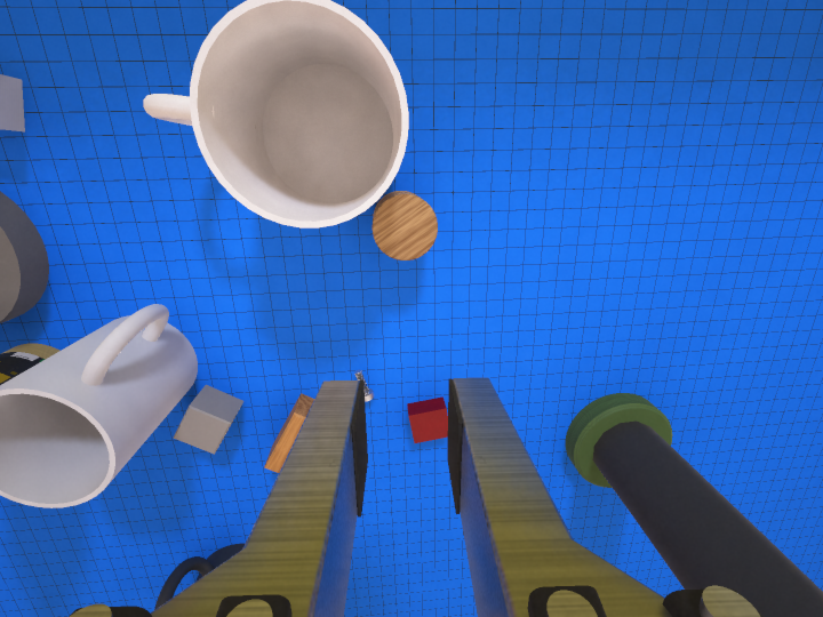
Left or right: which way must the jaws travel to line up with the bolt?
left
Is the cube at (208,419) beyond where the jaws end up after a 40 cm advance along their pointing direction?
no
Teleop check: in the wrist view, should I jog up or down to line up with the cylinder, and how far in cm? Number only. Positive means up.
2.3
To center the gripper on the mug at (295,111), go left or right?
left
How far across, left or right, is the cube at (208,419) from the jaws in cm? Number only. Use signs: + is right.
-14.5
